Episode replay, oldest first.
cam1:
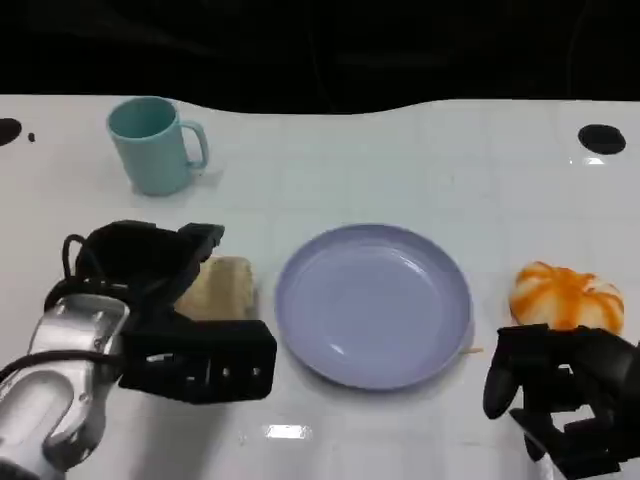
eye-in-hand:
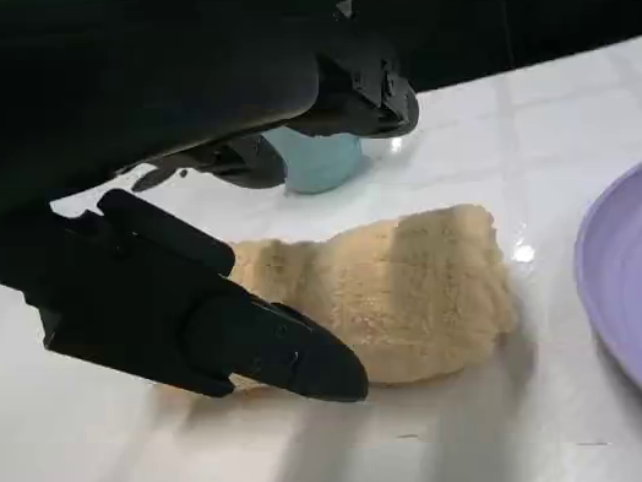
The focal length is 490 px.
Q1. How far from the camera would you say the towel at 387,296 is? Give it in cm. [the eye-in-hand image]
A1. Approximately 17.7 cm.

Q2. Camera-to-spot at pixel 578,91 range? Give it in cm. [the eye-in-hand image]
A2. It's roughly 35.2 cm from the lens.

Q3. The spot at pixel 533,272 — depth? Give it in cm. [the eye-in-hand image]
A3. Its depth is about 22.5 cm.

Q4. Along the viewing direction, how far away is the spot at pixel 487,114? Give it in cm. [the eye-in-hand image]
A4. That's 37.7 cm.

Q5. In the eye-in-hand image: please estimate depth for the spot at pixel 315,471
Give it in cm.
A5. I'd estimate 18.5 cm.

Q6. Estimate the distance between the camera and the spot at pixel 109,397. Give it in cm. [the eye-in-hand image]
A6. Around 26.8 cm.

